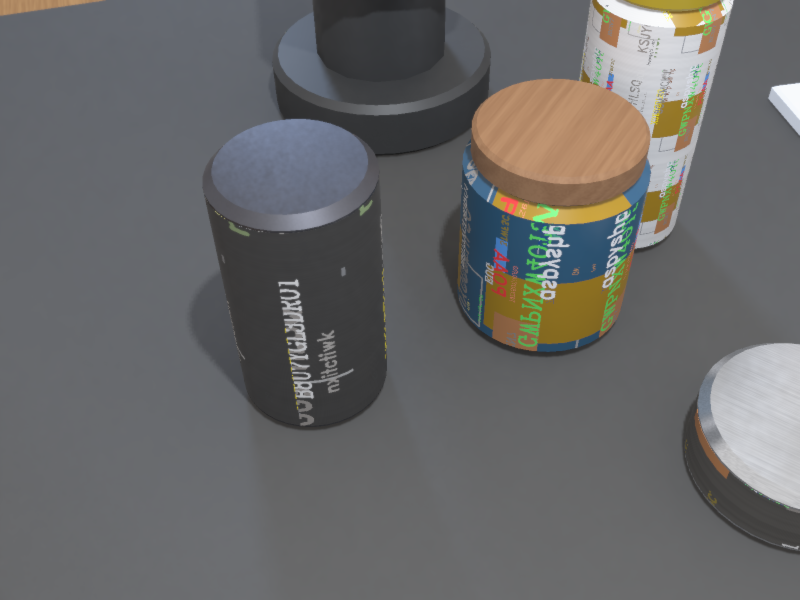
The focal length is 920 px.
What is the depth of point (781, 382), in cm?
37.5
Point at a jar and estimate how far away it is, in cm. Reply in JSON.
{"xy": [550, 212], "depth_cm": 37.2}
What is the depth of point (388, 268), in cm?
47.7
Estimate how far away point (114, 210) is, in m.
0.513
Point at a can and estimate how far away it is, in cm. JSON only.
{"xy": [302, 267], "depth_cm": 33.3}
